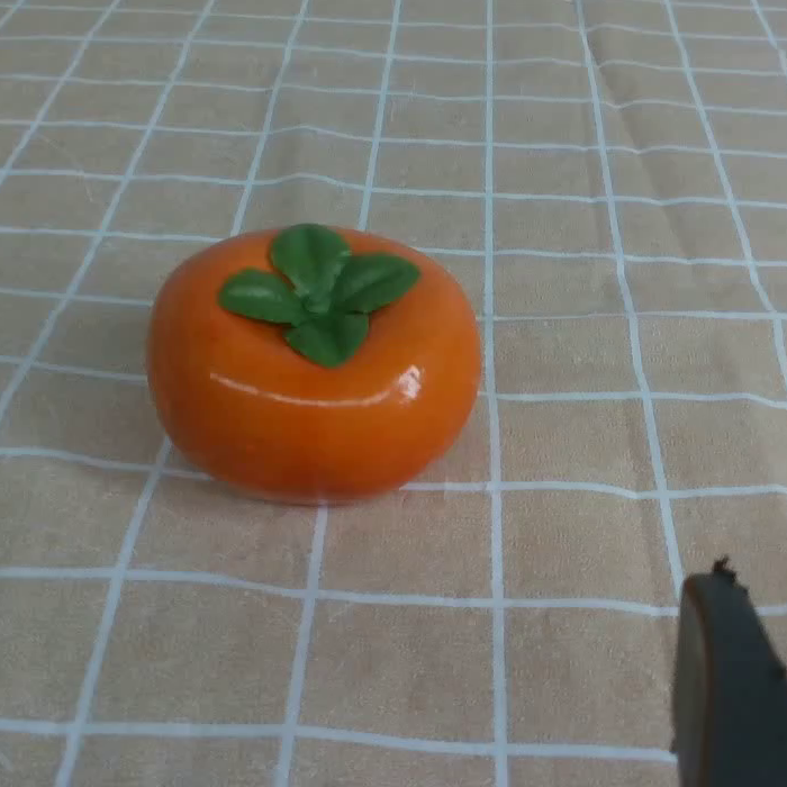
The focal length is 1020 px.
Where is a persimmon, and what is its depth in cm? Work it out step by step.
Location: (315, 355)
Edges: (147, 363), (480, 363)
Size in pixels = 480 - 147 = 333 px
Actual size ≈ 8.6 cm
Depth = focal length * actual size / size in pixels = 1020 * 8.6 / 333 = 26.3 cm
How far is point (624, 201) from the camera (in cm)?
40.8
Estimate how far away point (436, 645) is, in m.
0.253
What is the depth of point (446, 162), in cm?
42.8
